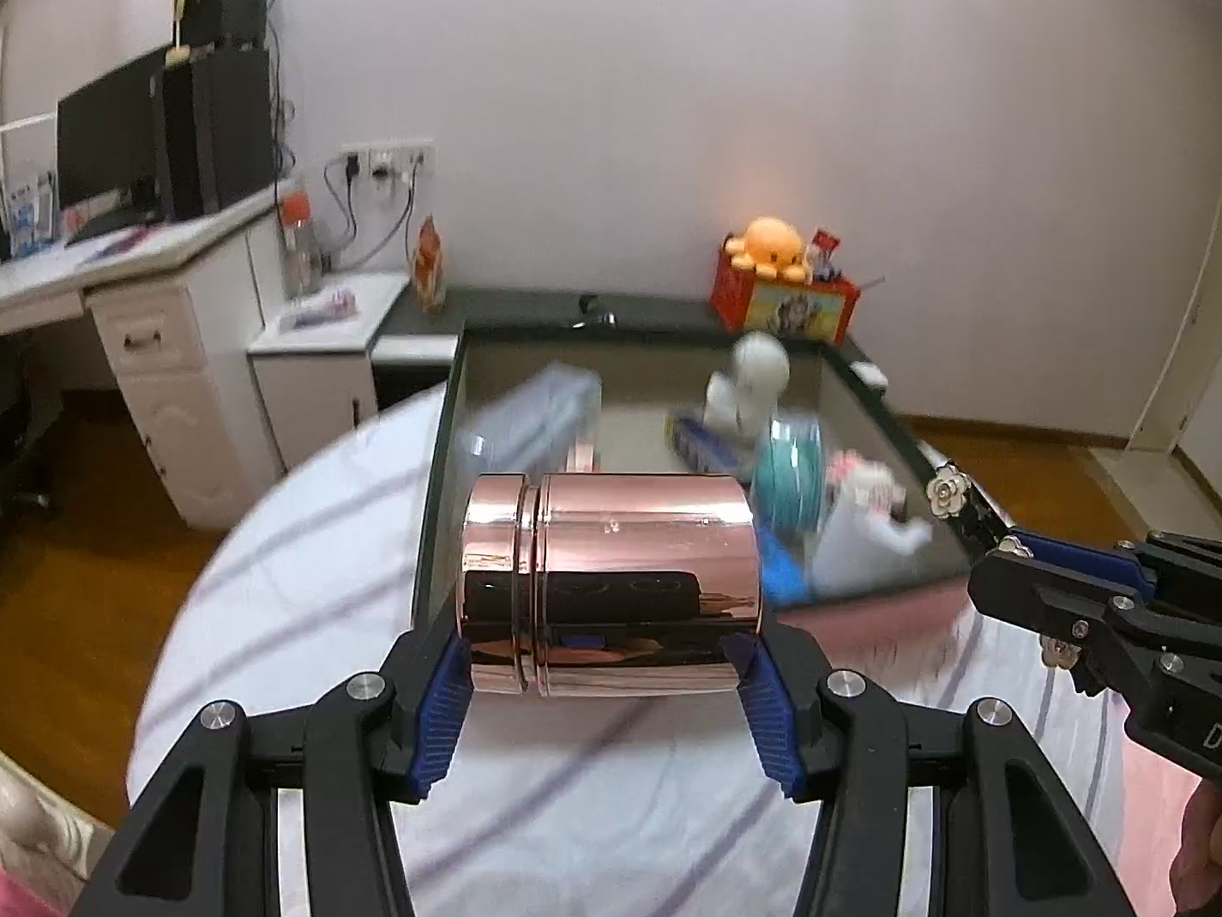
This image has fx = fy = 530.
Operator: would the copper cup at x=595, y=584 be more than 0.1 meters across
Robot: Nope
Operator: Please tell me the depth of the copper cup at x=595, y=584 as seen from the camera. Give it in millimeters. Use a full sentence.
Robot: Along the camera's viewing axis, the copper cup at x=595, y=584 is 93 millimeters out.
